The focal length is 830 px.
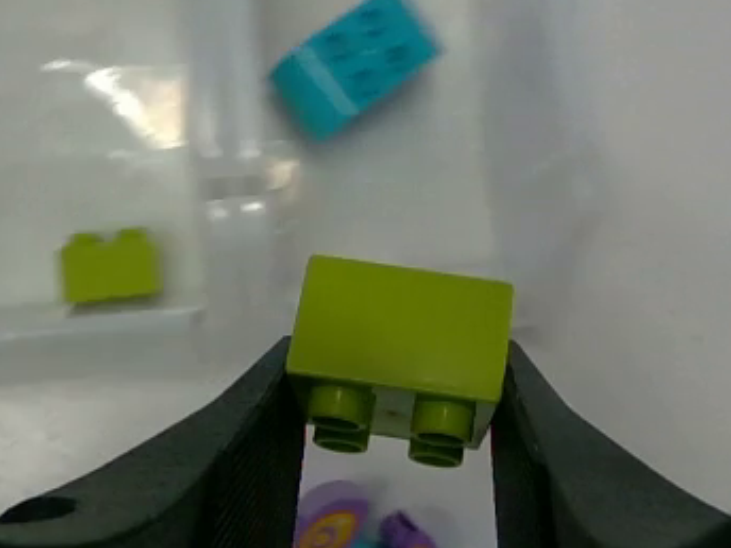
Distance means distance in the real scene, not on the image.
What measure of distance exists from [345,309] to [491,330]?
0.071ft

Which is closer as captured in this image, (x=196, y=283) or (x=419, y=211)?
(x=196, y=283)

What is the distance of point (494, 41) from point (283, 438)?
25.8cm

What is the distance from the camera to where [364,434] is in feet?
0.428

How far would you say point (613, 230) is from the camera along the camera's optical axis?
36.0 cm

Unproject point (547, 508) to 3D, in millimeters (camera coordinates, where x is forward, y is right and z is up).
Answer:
(79, 17, -23)

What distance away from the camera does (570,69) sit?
27.6 centimetres

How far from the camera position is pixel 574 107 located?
10.85 inches

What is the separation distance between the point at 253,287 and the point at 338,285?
0.152 m

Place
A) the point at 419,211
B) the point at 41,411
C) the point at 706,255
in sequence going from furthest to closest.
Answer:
the point at 706,255, the point at 419,211, the point at 41,411

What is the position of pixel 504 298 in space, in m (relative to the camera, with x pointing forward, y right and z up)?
(0.123, 0.021, -0.004)

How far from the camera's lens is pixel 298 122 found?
1.092ft

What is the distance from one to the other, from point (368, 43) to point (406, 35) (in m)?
0.015

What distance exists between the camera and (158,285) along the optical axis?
11.62 inches

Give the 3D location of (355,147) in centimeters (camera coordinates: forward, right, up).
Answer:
(33.9, -0.3, 5.1)

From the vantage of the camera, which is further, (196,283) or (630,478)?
(196,283)

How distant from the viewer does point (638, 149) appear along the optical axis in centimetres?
36.3

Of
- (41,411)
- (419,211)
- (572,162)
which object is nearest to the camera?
(572,162)

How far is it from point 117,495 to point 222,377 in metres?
0.250

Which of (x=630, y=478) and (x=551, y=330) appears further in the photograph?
(x=551, y=330)

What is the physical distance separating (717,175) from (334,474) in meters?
0.217

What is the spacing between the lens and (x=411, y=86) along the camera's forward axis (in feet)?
1.131

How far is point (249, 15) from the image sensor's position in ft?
0.850
